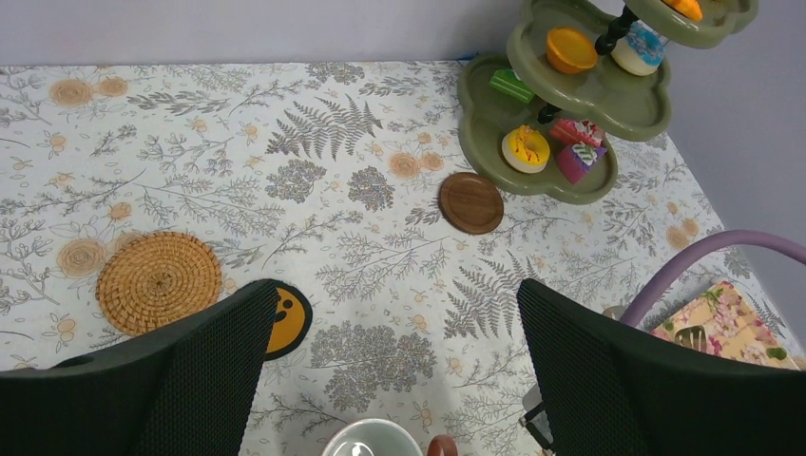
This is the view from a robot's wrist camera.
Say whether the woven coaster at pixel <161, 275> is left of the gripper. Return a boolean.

true

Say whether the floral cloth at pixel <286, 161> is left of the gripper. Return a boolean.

true

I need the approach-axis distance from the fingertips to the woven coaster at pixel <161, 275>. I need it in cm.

14.0

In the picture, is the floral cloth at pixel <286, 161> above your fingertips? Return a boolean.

true

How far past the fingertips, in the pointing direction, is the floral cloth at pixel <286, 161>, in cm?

29.9

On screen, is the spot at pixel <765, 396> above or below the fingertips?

below

